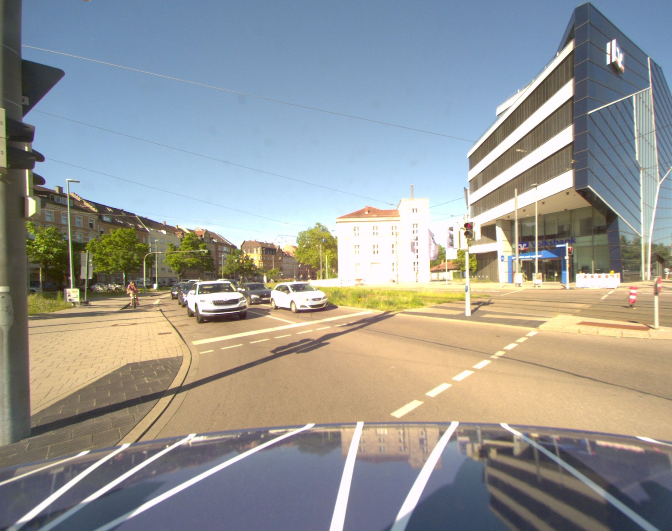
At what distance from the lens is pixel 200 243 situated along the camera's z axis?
69.7 m

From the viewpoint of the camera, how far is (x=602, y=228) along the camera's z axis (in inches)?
1070

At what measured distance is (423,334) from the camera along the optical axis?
24.0ft

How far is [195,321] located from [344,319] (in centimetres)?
680

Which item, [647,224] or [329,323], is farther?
[647,224]

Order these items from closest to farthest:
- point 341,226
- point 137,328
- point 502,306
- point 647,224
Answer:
point 137,328
point 502,306
point 647,224
point 341,226

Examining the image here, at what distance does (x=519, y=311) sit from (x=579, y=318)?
2.04 metres

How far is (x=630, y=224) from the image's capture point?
25.5m

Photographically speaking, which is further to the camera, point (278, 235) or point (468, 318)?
point (278, 235)

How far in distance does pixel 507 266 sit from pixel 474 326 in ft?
106

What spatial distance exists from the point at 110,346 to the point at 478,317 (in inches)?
439

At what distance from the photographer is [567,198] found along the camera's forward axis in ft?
82.6

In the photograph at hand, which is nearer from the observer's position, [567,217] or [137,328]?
[137,328]

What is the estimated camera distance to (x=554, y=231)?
102 ft

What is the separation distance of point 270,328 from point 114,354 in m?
4.11

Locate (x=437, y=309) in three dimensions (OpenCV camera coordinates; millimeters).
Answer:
(4487, 1939, 11743)

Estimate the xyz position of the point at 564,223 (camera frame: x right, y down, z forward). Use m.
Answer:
(26.52, -4.91, 30.31)

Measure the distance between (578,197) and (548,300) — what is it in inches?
684

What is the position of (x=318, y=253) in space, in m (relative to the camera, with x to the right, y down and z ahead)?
(-4.16, -3.25, 77.84)

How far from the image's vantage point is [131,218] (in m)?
76.6

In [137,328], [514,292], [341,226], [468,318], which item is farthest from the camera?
[341,226]

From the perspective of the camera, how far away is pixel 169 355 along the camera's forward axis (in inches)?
275

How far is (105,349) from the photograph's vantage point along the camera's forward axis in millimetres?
7577
